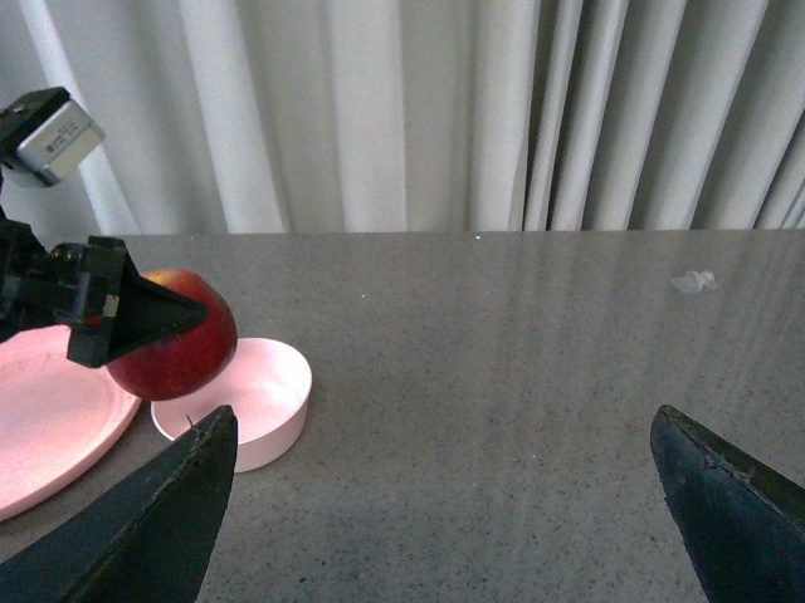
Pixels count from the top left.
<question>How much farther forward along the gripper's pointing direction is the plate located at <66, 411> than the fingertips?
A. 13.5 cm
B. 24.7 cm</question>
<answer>B</answer>
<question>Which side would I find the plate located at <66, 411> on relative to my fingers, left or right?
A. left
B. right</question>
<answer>A</answer>
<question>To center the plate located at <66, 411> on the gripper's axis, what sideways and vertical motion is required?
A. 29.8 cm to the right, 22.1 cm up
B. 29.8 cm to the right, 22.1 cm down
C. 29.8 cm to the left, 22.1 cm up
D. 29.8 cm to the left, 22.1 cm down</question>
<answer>D</answer>
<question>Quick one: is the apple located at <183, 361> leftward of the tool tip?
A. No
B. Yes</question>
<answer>B</answer>
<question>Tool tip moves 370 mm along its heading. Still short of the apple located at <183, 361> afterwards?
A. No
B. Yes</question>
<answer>A</answer>
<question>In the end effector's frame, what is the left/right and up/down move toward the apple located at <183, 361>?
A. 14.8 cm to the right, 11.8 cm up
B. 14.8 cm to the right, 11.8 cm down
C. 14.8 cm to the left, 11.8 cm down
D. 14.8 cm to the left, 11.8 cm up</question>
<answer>C</answer>
